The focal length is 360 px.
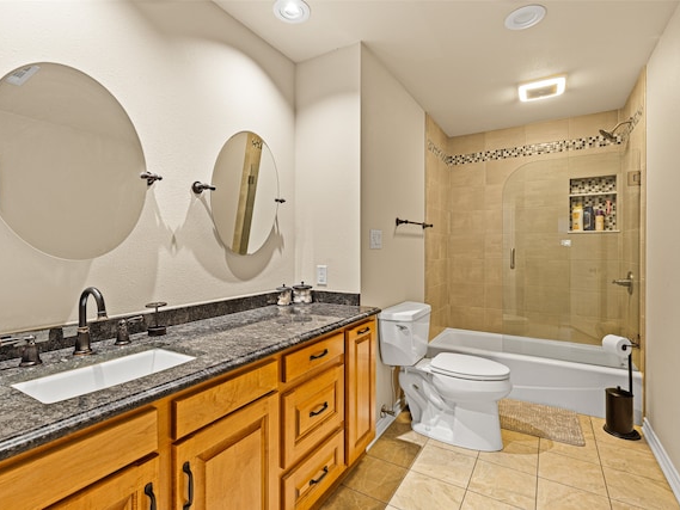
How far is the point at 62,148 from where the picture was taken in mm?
1258

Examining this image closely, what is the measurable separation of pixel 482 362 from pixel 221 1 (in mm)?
2502

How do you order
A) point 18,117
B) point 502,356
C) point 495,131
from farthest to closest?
point 495,131 → point 502,356 → point 18,117

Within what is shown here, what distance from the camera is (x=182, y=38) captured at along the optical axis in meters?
1.65

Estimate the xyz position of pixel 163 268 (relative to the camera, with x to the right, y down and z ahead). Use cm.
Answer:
(-77, 6, 157)

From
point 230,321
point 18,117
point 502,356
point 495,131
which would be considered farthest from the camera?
point 495,131

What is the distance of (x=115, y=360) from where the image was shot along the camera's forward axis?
1166 mm

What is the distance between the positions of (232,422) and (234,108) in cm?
155

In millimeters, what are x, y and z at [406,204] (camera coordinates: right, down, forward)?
(514, -387, 2780)

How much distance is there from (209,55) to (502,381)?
7.79 ft

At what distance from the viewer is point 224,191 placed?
187 centimetres

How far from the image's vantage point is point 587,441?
2237 millimetres

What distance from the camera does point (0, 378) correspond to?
37.9 inches

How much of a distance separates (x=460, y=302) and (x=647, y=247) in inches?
66.4

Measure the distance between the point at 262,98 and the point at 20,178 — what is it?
1297mm

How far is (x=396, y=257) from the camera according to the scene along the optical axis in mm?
2598

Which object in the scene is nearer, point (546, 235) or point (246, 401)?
point (246, 401)

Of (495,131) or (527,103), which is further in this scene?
(495,131)

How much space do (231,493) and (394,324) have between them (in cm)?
135

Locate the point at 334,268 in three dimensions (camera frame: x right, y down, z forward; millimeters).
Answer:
(-37, 80, 2217)

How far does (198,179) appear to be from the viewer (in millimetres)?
1735

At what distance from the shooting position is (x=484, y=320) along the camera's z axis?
12.0 feet

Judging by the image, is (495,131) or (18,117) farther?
(495,131)
